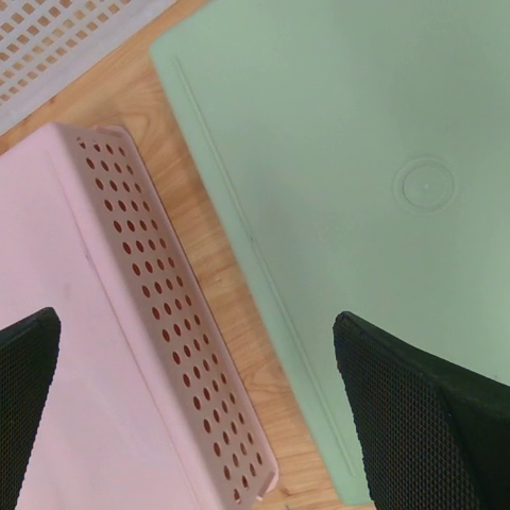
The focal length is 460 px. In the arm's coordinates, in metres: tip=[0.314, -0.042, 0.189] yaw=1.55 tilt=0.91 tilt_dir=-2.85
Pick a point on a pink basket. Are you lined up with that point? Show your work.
Pink basket: pixel (49, 234)
Going straight down, the gripper lands at: (265, 292)
Offset right in the image: about -0.134 m
Offset up in the image: about 0.030 m
Image right, in the arm's axes = (cos(yaw), sin(yaw)) = (cos(1.55), sin(1.55)) = (0.021, 1.000)
Image up, in the arm's axes = (-sin(yaw), cos(yaw)) = (-1.000, 0.021)
Move = offset right * image right + offset up * image up = -0.134 * (0.021, 1.000) + 0.030 * (-1.000, 0.021) = (-0.033, -0.133) m
Target = tip + move = (0.314, -0.042) + (-0.033, -0.133) = (0.281, -0.175) m
Distance to move = sqrt((-0.033)^2 + (-0.133)^2) = 0.137 m
Lined up (within 0.02 m)? 0.137 >= 0.02, so no
